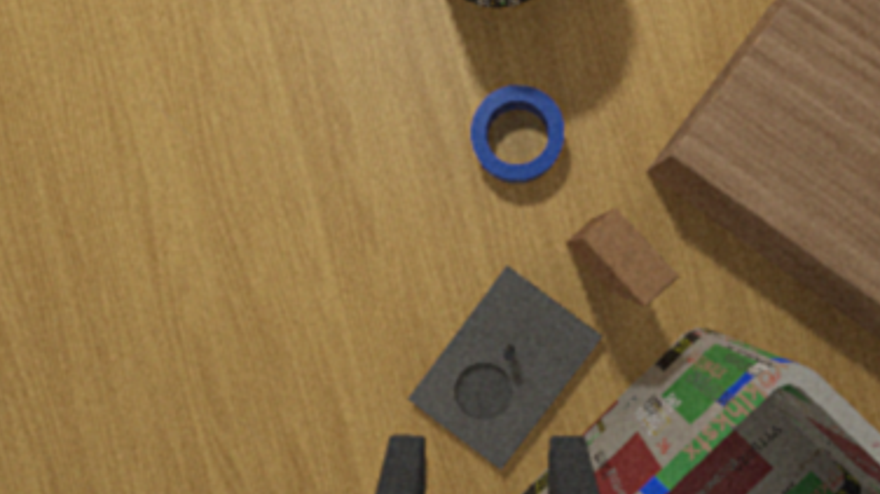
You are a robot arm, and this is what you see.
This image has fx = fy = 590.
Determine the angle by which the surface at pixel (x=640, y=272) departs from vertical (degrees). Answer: approx. 89°
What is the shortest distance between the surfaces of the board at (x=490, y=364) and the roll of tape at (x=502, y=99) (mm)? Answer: approx. 43 millimetres
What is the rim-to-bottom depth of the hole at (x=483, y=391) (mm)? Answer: approx. 6 millimetres
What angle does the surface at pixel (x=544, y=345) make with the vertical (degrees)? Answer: approx. 90°
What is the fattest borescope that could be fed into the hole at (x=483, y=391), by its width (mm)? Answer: approx. 31 millimetres
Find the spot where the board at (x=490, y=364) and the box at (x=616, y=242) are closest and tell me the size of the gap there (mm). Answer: approx. 21 millimetres
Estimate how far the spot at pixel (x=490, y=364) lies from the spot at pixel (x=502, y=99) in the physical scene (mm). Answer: approx. 137 millimetres
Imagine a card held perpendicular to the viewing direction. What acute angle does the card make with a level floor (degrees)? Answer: approx. 8°
